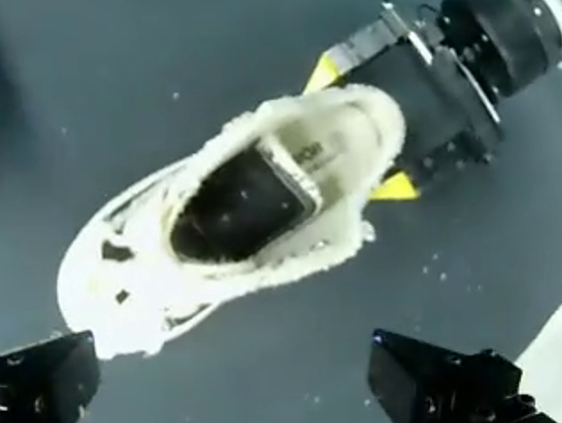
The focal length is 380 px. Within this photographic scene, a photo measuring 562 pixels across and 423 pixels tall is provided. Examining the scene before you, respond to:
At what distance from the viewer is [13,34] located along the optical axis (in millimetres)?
251

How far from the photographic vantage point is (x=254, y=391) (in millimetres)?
259

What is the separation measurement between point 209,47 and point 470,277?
0.973 feet

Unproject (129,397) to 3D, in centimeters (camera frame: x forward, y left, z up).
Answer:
(24.1, 10.9, -14.0)

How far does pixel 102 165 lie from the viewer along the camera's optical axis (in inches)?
10.11

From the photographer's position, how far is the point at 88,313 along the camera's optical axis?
192 millimetres

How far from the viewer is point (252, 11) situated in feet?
0.96

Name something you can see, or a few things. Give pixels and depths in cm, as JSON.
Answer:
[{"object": "shoe", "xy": [239, 206], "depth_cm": 20.0}]

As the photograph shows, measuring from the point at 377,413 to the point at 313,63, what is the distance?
294mm

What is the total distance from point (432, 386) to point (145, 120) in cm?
26.0

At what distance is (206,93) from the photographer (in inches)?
10.92

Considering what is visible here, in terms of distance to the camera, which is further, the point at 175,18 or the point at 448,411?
the point at 175,18

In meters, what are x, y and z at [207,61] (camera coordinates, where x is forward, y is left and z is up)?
(0.281, 0.056, 0.120)

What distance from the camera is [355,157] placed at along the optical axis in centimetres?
26.9

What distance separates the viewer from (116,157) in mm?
259

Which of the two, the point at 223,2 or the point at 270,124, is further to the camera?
the point at 223,2

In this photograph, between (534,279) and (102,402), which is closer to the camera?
(102,402)

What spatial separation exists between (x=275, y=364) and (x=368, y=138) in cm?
18.0
